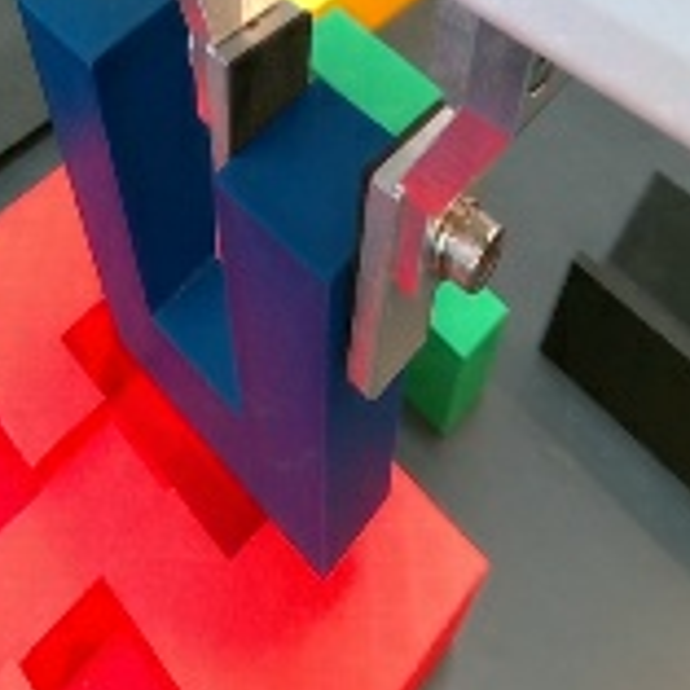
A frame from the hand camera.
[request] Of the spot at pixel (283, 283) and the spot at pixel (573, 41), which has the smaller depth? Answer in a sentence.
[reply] The spot at pixel (573, 41) sits closer.
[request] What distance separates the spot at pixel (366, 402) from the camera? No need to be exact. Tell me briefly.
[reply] About 16 cm from the camera.
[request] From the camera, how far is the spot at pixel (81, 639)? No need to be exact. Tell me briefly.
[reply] 24 cm.
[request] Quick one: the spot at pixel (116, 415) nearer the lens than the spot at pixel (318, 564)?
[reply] no
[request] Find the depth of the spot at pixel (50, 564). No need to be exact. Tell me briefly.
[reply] About 23 cm from the camera.
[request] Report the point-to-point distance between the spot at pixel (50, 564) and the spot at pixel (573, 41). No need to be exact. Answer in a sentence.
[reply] I'd say 22 cm.
